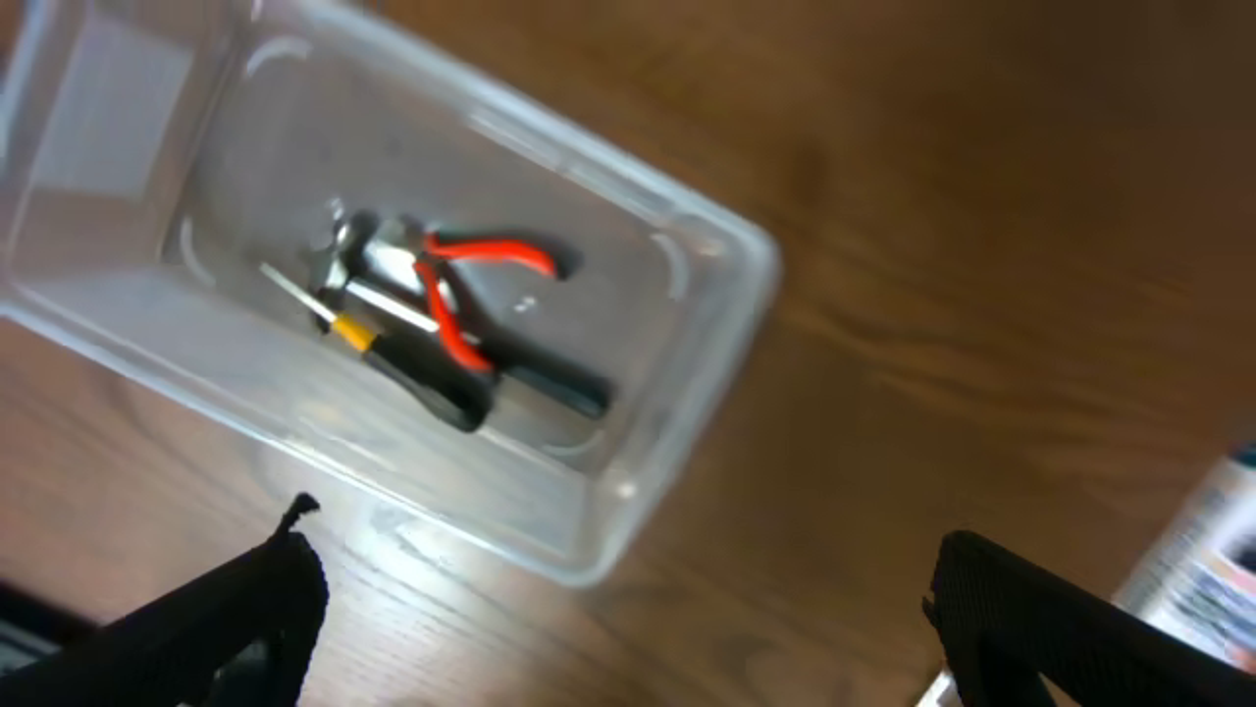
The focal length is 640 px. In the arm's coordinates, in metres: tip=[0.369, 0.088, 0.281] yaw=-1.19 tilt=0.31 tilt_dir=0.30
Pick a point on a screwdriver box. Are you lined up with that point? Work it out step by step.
Screwdriver box: at (210, 116)
Going straight down, the gripper lands at: (612, 353)
Gap right in the picture ≈ -0.231 m
Gap up in the picture ≈ 0.138 m
Picture right, in the arm's axes = (cos(yaw), sin(yaw)) = (cos(-1.19), sin(-1.19)) = (0.372, -0.928)
Picture up, in the arm's axes = (-sin(yaw), cos(yaw)) = (0.928, 0.372)
Move = gap right · picture right + gap up · picture up = -0.231 · (0.372, -0.928) + 0.138 · (0.928, 0.372) = (0.042, 0.266) m
New position = tip + move = (0.369, 0.088) + (0.042, 0.266) = (0.411, 0.354) m
Length of the move = √(0.042² + 0.266²) = 0.269 m
Lined up (within 0.02 m)? 0.269 ≥ 0.02, so no
